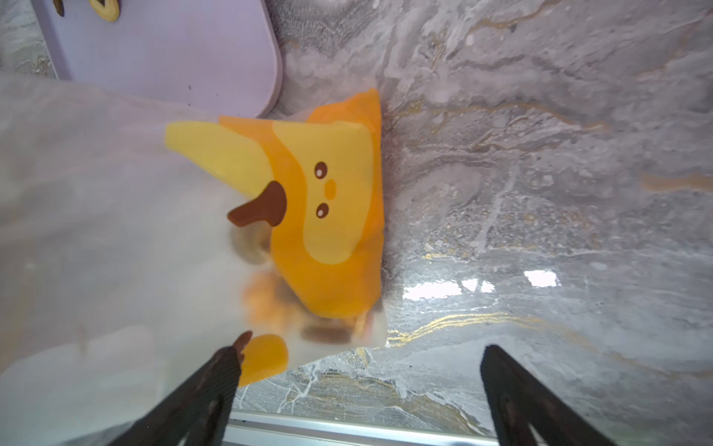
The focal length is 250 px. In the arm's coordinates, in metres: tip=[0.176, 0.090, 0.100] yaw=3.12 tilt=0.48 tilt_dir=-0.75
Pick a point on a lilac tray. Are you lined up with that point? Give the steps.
Lilac tray: pixel (194, 53)
Going straight down, the gripper lands at: (404, 275)
Gap right in the picture ~ -0.184 m
Gap up in the picture ~ 0.161 m
Picture right, in the arm's axes = (cos(yaw), sin(yaw)) = (cos(3.12), sin(3.12)) = (-1.000, 0.022)
Picture up, in the arm's axes = (-sin(yaw), cos(yaw)) = (-0.022, -1.000)
Move = gap right * picture right + gap up * picture up = -0.184 * (-1.000, 0.022) + 0.161 * (-0.022, -1.000) = (0.180, -0.165) m
New position = tip + move = (0.176, 0.090) + (0.180, -0.165) = (0.356, -0.075) m
Distance to move = sqrt(0.180**2 + (-0.165)**2) = 0.244 m
Lined up (within 0.02 m)? 0.244 >= 0.02, so no
